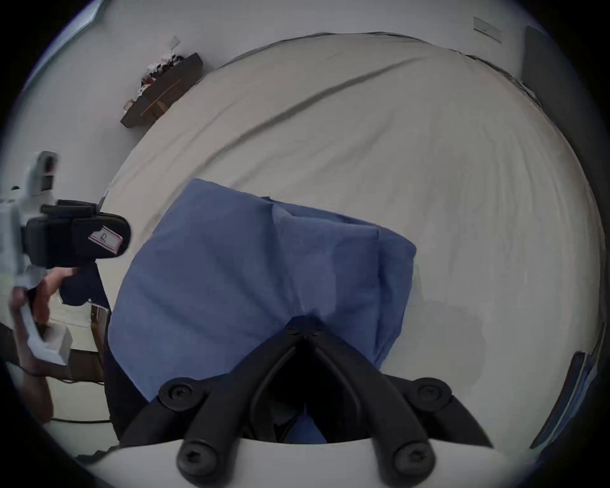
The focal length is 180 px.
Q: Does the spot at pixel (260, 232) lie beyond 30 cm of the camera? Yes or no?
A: No
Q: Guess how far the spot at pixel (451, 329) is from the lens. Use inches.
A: In this image, the depth of the spot at pixel (451, 329) is roughly 3.5 in.
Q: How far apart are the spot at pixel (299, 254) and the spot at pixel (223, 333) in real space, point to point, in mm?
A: Going straight from the spot at pixel (299, 254) to the spot at pixel (223, 333) covers 81 mm.
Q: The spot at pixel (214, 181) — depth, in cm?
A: Seen from the camera, the spot at pixel (214, 181) lies at a depth of 19.8 cm.
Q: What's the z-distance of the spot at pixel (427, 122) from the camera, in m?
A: The depth of the spot at pixel (427, 122) is 0.153 m.
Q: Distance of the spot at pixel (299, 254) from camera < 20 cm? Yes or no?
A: Yes
